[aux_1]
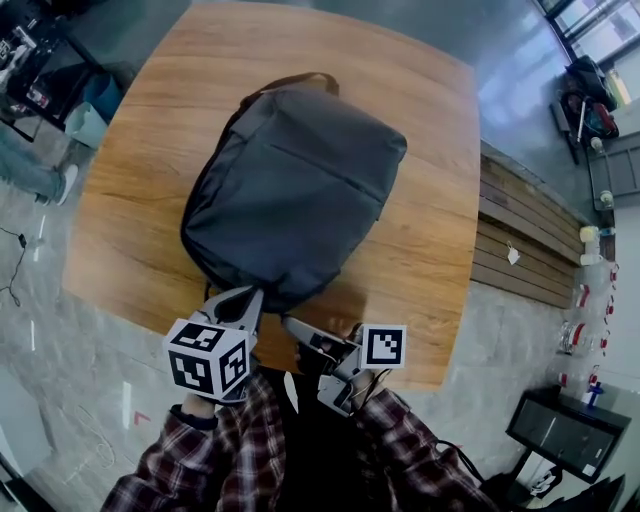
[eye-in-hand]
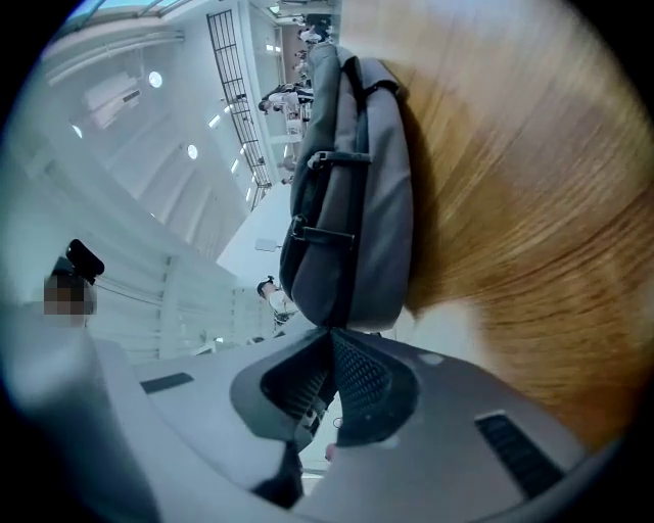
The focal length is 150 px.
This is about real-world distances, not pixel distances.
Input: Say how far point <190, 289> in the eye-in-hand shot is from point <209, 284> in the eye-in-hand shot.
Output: ~0.49 m
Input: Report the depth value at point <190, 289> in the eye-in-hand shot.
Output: Estimated at 1.87 m.
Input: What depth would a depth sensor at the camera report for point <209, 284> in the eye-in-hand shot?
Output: Around 2.36 m.
